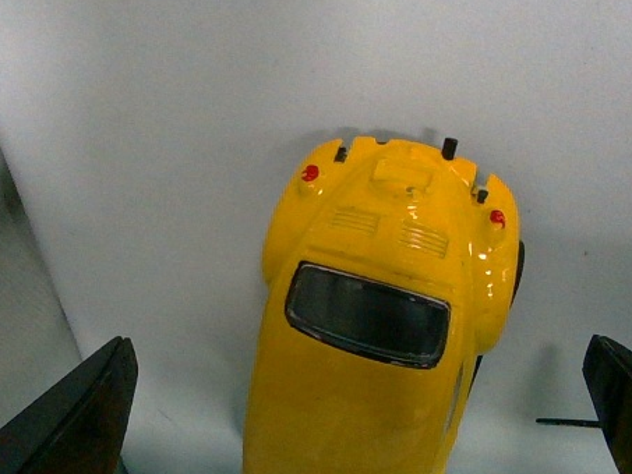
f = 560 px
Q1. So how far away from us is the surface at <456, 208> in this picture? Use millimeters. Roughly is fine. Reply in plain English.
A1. That's 90 millimetres.

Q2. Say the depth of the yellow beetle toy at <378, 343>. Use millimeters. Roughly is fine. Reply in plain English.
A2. 86 millimetres, roughly.

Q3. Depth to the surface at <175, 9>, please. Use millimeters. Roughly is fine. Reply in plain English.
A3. Looks like 107 millimetres.

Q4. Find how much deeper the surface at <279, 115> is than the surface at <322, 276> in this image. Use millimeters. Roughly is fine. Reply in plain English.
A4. It's 21 millimetres farther away.

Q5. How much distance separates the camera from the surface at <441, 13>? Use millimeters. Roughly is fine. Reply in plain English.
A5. Approximately 95 millimetres.

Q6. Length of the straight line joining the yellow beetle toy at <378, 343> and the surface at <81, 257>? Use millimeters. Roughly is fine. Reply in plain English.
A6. Somewhere around 93 millimetres.

